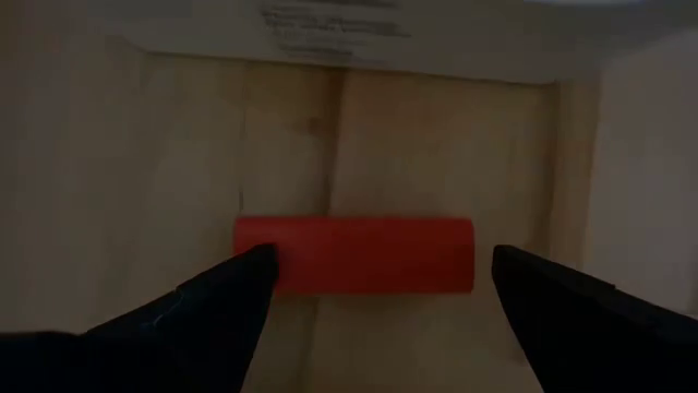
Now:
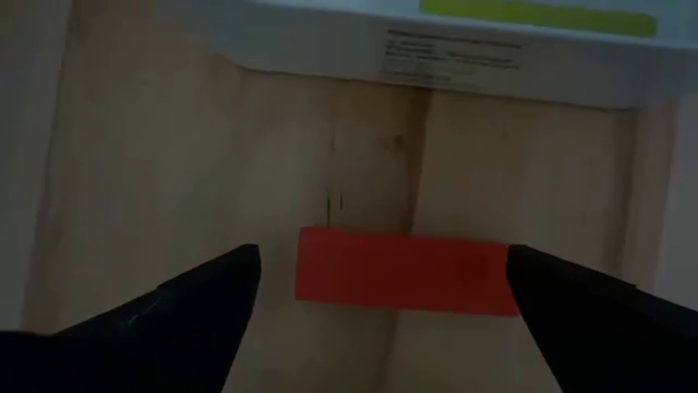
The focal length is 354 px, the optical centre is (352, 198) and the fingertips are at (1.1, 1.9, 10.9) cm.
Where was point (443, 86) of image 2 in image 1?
[351, 64]
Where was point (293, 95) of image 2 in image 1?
[199, 77]
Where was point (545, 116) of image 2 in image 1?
[468, 93]
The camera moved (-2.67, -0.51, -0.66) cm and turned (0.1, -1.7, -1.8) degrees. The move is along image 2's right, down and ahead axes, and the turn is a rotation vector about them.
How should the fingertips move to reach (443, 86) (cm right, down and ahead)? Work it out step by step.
Match in image 1: (351, 64)
Lens distortion: small
Corrected for the turn = (351, 64) rotated by (-0.1, 1.7, 1.8) degrees = (366, 65)
Parallax in x = 366 - 443 = -77 px
Pixels from centre = 366 - 352 = 14 px
Depth = (focal length * move right - pixels from centre * move ahead) / parallax = (354 * (-2.67) - 14 * (-0.66)) / (-77) = (-945.18 - (-9.24)) / (-77) = -935.94 / (-77) = 12.2 cm
Right of the camera = (x - centre x) * depth / focal length = (443 - 352) * 12.2 / 354 = 3.1 cm
Down from the camera = (y - centre y) * depth / focal length = (86 - 198) * 12.2 / 354 = -3.9 cm
From the fingertips = (right, down, depth) - fingertips = (3.1, -3.9, 12.2) - (1.1, 1.9, 10.9) = (2.0, -5.8, 1.3) cm
Between the fingers? no
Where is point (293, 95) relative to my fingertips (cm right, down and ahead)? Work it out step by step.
Match in image 1: (199, 77)
Lens distortion: small
Corrected for the turn = (199, 77) rotated by (-0.1, 1.7, 1.8) degrees = (215, 75)
Parallax in x = 215 - 293 = -78 px
Pixels from centre = 215 - 352 = -137 px
Depth = (focal length * move right - pixels from centre * move ahead) / parallax = (354 * (-2.67) - (-137) * (-0.66)) / (-78) = (-945.18 - 90.42) / (-78) = -1035.6 / (-78) = 13.3 cm
Right of the camera = (x - centre x) * depth / focal length = (293 - 352) * 13.3 / 354 = -2.2 cm
Down from the camera = (y - centre y) * depth / focal length = (95 - 198) * 13.3 / 354 = -3.9 cm
From the fingertips = (right, down, depth) - fingertips = (-2.2, -3.9, 13.3) - (1.1, 1.9, 10.9) = (-3.3, -5.8, 2.4) cm
Between the fingers? no
